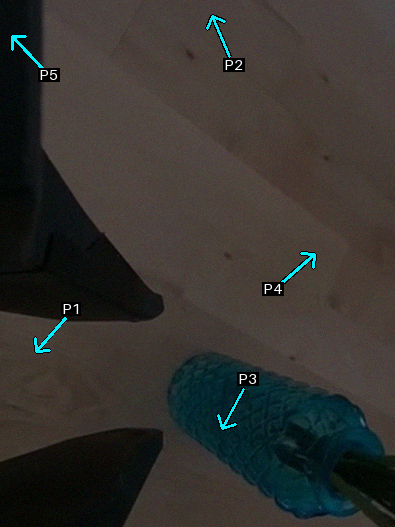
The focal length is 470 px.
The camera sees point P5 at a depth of four centimetres.
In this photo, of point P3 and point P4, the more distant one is point P4.
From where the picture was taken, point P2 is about thirty centimetres away.
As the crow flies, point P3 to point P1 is eleven centimetres.
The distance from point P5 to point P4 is thirty centimetres.
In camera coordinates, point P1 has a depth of twenty-five centimetres.
